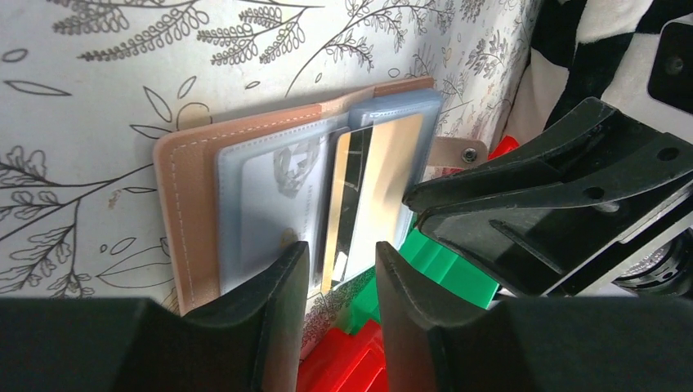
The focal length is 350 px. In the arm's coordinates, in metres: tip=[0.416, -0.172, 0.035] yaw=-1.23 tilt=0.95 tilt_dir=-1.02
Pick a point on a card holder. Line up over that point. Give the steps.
Card holder: at (192, 205)
Where the gripper would land: (314, 228)
Offset right in the picture: about -0.046 m
Offset up in the picture: about 0.045 m
Picture right, in the arm's axes = (cos(yaw), sin(yaw)) = (cos(-1.23), sin(-1.23)) = (0.334, -0.942)
Picture up, in the arm's axes = (-sin(yaw), cos(yaw)) = (0.942, 0.334)
Move = offset right * picture right + offset up * picture up = -0.046 * (0.334, -0.942) + 0.045 * (0.942, 0.334) = (0.027, 0.058) m
New position = tip + move = (0.416, -0.172) + (0.027, 0.058) = (0.443, -0.114) m
Length of the move = sqrt(0.027^2 + 0.058^2) = 0.064 m
Lined up already (within 0.02 m)? 0.064 >= 0.02, so no
